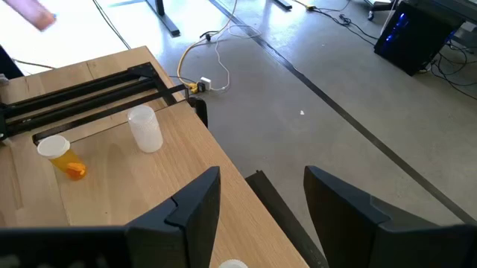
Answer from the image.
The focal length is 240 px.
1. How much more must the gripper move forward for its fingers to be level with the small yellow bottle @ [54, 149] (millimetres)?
About 133mm
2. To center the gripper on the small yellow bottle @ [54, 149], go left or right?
Left
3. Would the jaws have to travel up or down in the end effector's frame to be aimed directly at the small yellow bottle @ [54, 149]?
Down
